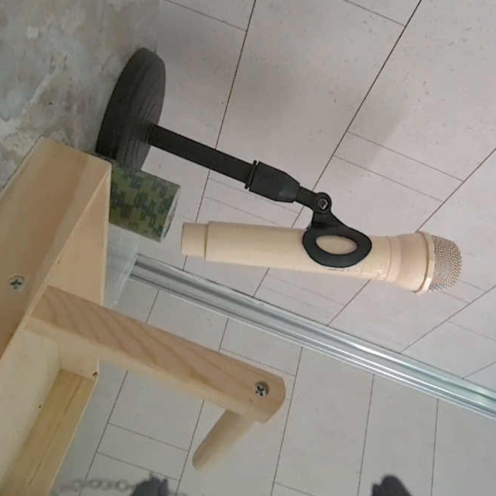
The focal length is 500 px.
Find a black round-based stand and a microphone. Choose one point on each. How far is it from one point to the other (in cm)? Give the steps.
Black round-based stand: at (137, 98), depth ≈ 34.6 cm
Microphone: at (417, 260), depth ≈ 40.1 cm
Gap across the image ≈ 23.7 cm
Depth gap = 40.1 − 34.6 = 5.5 cm
Distance = √(gap across the image² + depth gap²) = √(23.7² + 5.5²) = 24.3 cm
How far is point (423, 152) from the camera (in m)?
0.494
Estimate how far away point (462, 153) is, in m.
0.484
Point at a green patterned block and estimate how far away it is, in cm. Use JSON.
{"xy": [143, 195], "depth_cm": 31.9}
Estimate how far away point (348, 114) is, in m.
0.483
